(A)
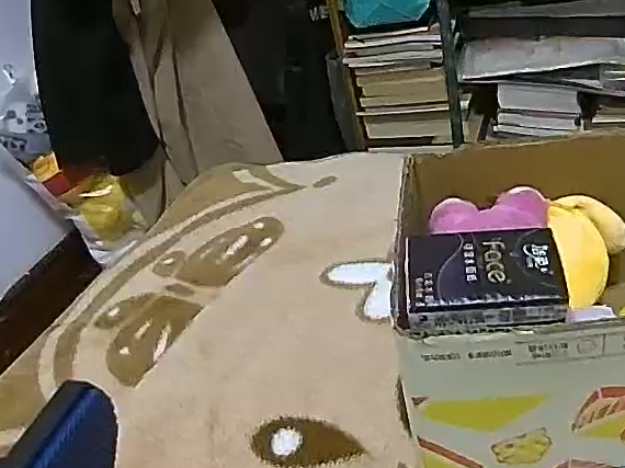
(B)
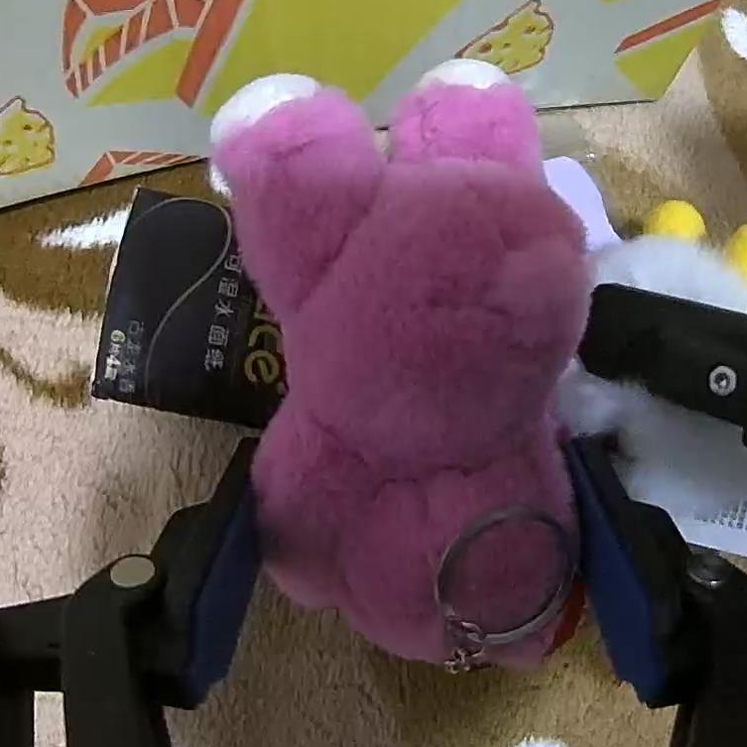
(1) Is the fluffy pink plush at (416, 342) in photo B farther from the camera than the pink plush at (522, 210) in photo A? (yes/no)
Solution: No
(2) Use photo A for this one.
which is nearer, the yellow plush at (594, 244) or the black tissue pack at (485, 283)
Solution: black tissue pack
